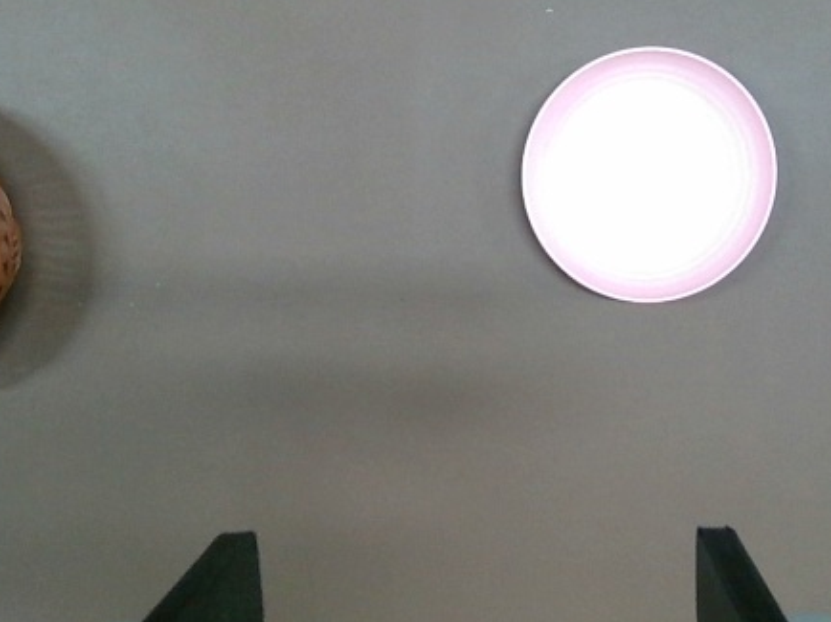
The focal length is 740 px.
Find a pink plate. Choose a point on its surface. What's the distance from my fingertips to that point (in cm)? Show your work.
Where the fingertips would meet: at (478, 542), depth ~ 16.4 cm
Pink plate: at (648, 155), depth ~ 58.4 cm
Forward = object depth - fingertip depth = 58.4 - 16.4 = 42.0 cm
Right of the fingertips ~ 10.6 cm
Down from the fingertips ~ -15.2 cm
Straight-line distance = sqrt(forward**2 + right**2 + down**2) = sqrt(42.0**2 + 10.6**2 + (-15.2)**2) = 45.9 cm
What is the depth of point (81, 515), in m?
0.650
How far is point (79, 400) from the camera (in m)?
0.637
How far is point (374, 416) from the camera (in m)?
0.628
